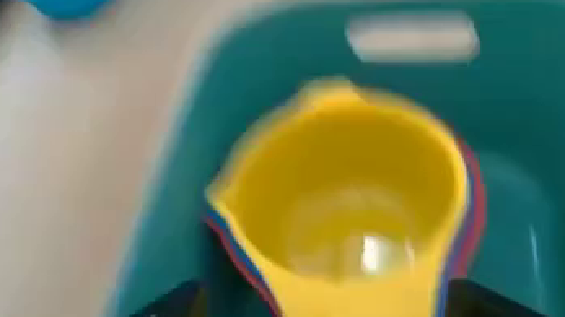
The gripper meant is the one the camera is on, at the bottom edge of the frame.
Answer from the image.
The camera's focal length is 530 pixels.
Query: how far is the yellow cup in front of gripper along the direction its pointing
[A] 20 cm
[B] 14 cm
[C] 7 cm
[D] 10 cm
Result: D
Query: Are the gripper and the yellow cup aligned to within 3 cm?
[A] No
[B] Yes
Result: B
